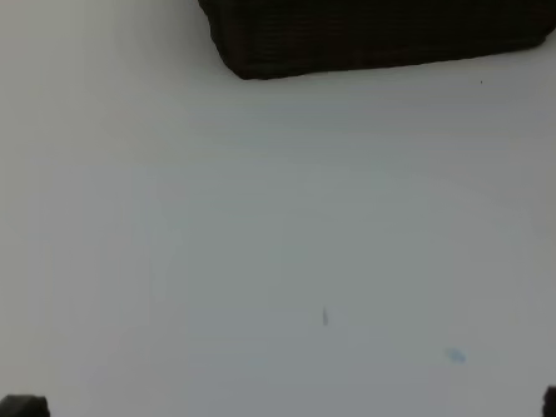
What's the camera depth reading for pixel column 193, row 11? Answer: 22.8 inches from the camera.
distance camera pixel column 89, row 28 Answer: Approximately 22.2 inches.
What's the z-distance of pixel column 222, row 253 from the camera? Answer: Somewhere near 17.5 inches.
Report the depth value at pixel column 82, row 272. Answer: It's 17.1 inches away.
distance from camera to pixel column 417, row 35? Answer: Maybe 20.5 inches.
